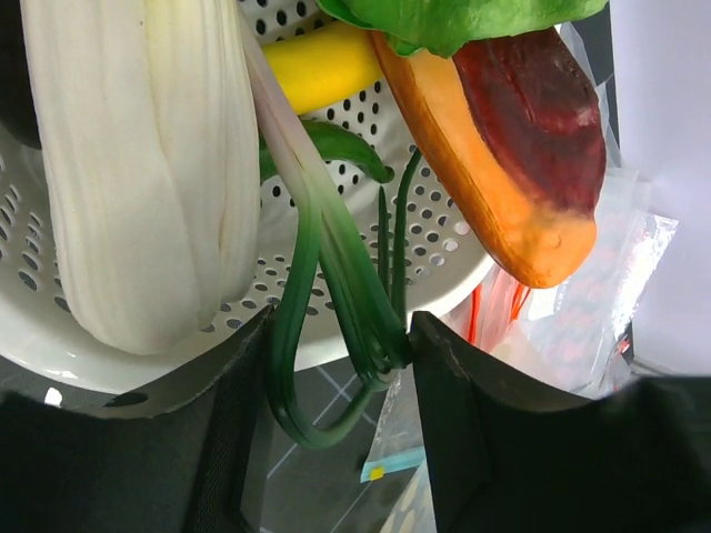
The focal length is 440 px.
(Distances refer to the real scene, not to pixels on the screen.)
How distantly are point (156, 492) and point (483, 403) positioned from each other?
5.0 cm

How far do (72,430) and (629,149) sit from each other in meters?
0.60

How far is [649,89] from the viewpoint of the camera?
0.44m

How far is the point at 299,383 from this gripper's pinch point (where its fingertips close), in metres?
0.15

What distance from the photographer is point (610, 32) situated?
0.40 metres

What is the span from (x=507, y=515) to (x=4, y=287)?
12.0 centimetres

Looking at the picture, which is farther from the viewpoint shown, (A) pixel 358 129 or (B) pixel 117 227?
(A) pixel 358 129

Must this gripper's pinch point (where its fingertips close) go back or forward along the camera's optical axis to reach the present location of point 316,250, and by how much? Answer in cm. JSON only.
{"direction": "back", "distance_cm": 2.4}

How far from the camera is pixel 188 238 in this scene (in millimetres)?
107

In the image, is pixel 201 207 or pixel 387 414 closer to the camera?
pixel 201 207

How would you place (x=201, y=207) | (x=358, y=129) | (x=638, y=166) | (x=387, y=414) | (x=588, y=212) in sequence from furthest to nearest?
1. (x=638, y=166)
2. (x=387, y=414)
3. (x=358, y=129)
4. (x=588, y=212)
5. (x=201, y=207)

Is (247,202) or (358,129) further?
(358,129)

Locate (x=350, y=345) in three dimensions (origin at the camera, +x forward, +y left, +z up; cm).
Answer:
(13.4, 0.2, -2.4)

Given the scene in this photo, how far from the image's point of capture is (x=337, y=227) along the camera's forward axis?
0.415 feet

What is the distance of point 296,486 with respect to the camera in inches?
12.40

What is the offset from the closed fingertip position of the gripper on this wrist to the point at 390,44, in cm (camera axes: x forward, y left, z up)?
(1.5, -1.6, 10.3)

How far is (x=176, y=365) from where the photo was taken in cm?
13.4

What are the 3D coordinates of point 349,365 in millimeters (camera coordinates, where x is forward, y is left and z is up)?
(313, 5, -70)

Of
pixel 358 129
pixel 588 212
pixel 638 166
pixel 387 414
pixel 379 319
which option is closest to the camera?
pixel 379 319

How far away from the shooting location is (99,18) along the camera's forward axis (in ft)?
0.28

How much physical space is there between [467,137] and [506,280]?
0.793ft

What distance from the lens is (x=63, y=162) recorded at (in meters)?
0.09

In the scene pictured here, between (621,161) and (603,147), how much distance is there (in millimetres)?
329

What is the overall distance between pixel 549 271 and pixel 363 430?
0.22 m

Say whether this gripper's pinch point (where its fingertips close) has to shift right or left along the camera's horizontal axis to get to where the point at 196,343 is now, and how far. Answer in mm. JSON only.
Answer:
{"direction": "left", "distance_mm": 50}

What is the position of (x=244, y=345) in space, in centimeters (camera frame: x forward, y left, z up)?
(10.7, 2.7, -1.9)

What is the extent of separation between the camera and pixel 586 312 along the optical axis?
20.40 inches
